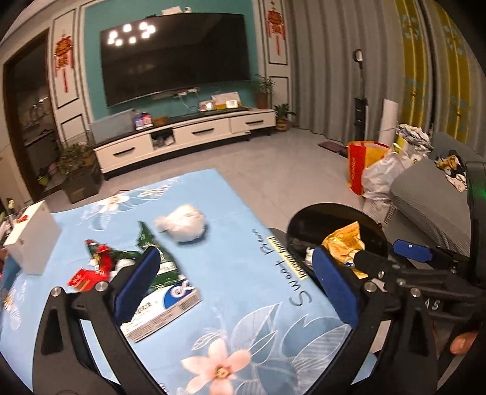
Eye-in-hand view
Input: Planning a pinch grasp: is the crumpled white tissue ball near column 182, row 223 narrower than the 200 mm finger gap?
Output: Yes.
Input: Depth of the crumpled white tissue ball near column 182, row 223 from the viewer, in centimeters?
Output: Maybe 32.5 cm.
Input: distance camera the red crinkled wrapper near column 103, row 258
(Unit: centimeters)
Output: Approximately 26.0 cm.
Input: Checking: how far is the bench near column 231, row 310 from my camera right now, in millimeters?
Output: I'd say 232 mm.
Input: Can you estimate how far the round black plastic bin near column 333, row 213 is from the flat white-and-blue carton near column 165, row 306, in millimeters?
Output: 405 mm
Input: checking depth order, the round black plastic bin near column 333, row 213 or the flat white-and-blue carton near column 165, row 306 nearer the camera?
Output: The flat white-and-blue carton is nearer.
